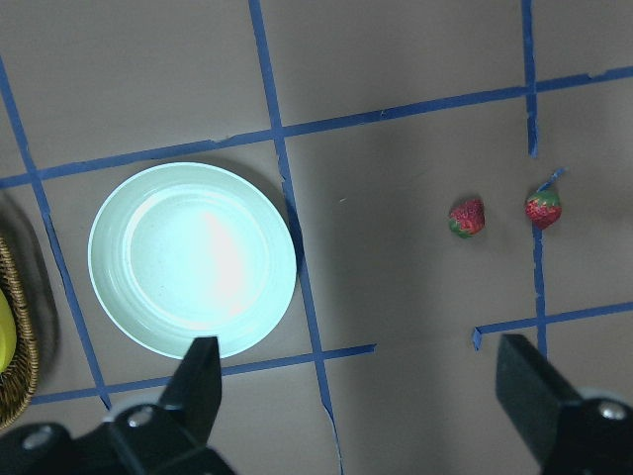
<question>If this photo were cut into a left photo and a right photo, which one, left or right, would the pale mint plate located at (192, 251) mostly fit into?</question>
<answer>left</answer>
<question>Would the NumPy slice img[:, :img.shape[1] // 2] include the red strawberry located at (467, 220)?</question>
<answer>no</answer>
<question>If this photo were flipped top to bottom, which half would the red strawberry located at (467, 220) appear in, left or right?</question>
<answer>right</answer>
